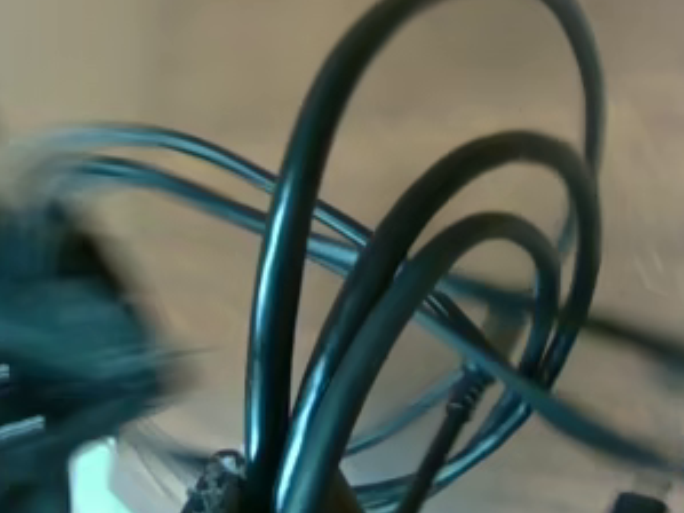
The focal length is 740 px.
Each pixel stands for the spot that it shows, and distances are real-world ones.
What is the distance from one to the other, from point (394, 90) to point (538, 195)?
0.539ft

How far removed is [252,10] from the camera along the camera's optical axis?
0.742 meters

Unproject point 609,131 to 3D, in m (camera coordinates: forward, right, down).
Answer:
(0.393, 0.139, -0.066)

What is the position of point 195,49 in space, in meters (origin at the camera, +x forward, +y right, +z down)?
(0.847, -0.171, -0.242)

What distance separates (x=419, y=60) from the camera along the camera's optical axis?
522 mm

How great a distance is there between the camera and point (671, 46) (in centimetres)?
36.9

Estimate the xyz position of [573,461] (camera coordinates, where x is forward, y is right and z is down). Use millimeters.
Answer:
(394, 118, 105)

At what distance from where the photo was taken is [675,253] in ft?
1.179

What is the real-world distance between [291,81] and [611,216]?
357mm

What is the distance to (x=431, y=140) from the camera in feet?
1.652

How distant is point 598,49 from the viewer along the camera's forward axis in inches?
15.85

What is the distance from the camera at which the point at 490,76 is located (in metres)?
0.465

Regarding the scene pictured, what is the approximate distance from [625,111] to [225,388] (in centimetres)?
45.3

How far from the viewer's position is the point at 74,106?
0.889 m

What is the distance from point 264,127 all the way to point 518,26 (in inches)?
11.89

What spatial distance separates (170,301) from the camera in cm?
83.2
